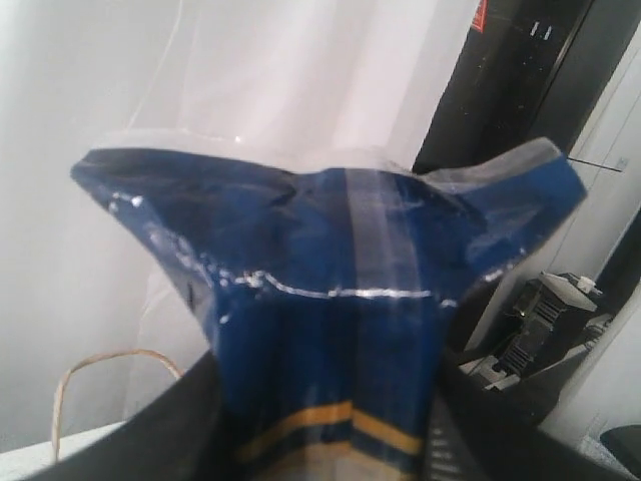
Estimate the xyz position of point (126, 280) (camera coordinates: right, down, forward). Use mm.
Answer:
(-244, 78, 627)

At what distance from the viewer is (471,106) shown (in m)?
2.342

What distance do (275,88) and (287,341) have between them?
0.586m

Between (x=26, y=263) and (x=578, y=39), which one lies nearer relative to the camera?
(x=26, y=263)

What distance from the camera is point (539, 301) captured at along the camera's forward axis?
2.669 metres

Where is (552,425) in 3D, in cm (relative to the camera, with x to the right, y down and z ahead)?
(109.1, 97.1, 233.3)

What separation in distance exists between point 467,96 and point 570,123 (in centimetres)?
50.3

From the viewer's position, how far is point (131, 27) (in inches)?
19.22

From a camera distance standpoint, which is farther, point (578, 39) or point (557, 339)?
point (557, 339)

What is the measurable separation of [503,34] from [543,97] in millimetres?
345

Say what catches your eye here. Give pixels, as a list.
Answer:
- noodle packet (321, 300)

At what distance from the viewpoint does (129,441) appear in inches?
2.45

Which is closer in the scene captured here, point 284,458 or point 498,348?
point 284,458

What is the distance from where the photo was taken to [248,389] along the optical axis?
0.078 m

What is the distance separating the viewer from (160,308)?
0.683 m

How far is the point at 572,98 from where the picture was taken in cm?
228.9

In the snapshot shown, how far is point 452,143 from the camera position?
237.8 centimetres

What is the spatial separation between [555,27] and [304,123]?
2044mm
